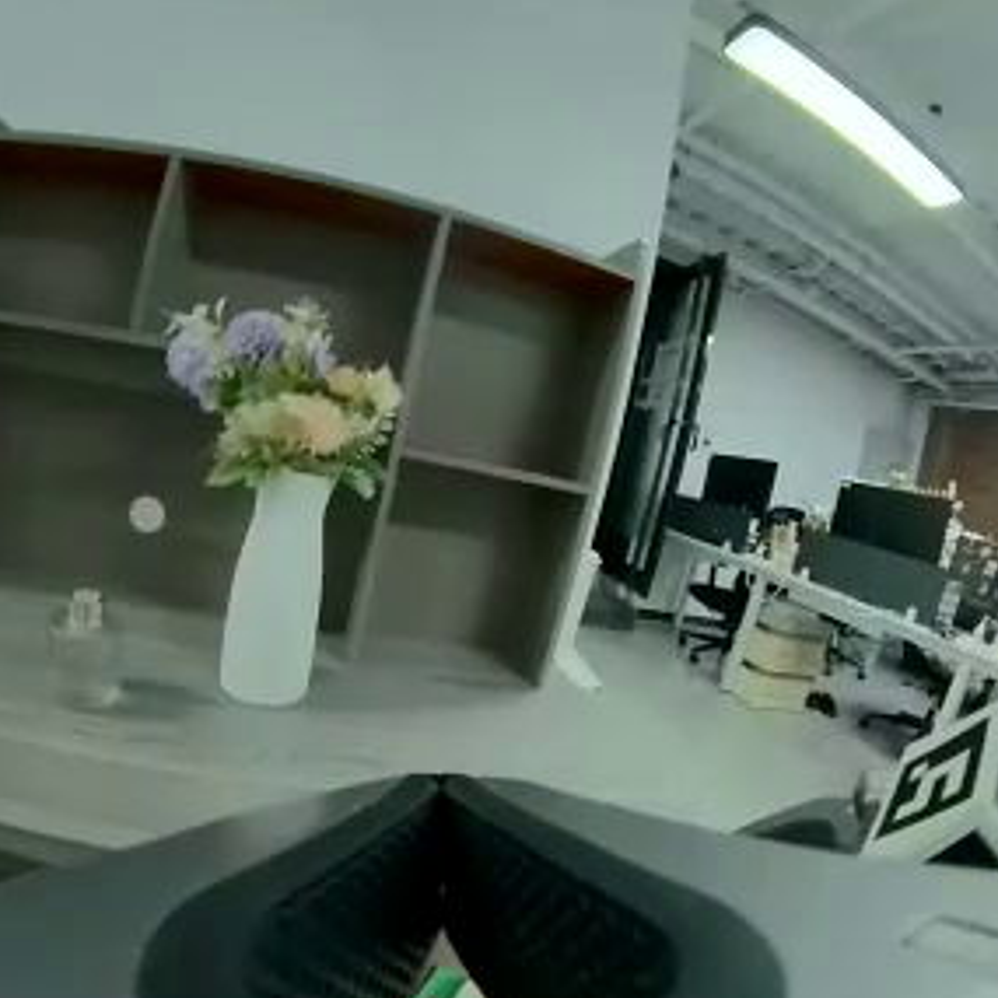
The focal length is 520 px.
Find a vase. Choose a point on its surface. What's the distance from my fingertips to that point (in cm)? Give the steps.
Where the fingertips would meet: at (473, 757), depth ≈ 11.0 cm
Vase: at (278, 572), depth ≈ 48.0 cm
Forward = object depth - fingertip depth = 48.0 - 11.0 = 37.0 cm
Right of the fingertips ≈ -15.6 cm
Down from the fingertips ≈ 0.0 cm
Distance = sqrt(forward^2 + right^2 + down^2) = sqrt(37.0^2 + (-15.6)^2 + 0.0^2) = 40.2 cm
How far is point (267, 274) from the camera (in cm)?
62.6
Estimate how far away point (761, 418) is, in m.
3.60
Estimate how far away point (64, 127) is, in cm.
52.7
